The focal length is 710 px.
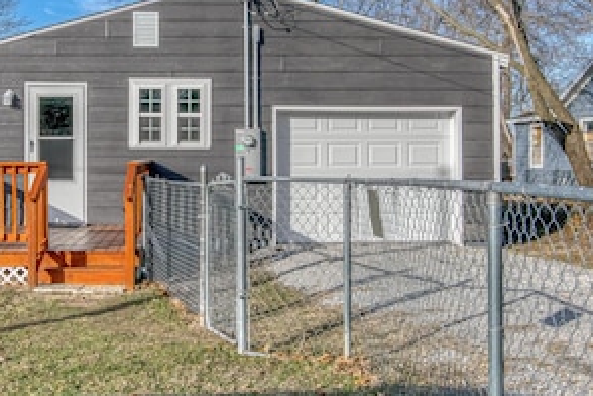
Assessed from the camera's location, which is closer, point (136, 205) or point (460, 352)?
point (460, 352)

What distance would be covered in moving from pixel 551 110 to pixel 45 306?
1045 centimetres

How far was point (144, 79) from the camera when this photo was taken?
31.5ft

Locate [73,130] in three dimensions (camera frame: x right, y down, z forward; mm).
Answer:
(-3098, -934, 9450)

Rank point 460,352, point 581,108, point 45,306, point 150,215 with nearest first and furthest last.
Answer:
point 460,352, point 45,306, point 150,215, point 581,108

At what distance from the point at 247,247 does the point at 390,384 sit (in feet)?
4.21

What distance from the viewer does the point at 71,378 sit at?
4.36 m

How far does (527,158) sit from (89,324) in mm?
21465

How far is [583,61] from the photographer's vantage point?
81.6ft

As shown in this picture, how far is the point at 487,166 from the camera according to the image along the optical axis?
34.3 ft

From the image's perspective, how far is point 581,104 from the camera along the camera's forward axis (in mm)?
21514

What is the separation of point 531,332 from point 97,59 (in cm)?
651

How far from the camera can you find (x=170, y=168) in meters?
9.72

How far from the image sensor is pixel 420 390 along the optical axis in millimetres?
4072

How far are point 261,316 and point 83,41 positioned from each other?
521cm

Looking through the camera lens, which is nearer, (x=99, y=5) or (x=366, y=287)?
(x=366, y=287)

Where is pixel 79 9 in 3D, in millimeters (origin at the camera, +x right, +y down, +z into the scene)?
(-9185, -7971, 28458)

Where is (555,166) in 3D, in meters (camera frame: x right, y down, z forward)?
(7.35, -0.97, 21.34)

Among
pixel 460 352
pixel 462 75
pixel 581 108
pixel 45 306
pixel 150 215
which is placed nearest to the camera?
pixel 460 352

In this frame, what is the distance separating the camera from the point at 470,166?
10.4 meters

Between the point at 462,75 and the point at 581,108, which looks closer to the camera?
the point at 462,75

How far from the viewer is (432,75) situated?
33.6 ft

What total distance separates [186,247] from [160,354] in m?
1.76
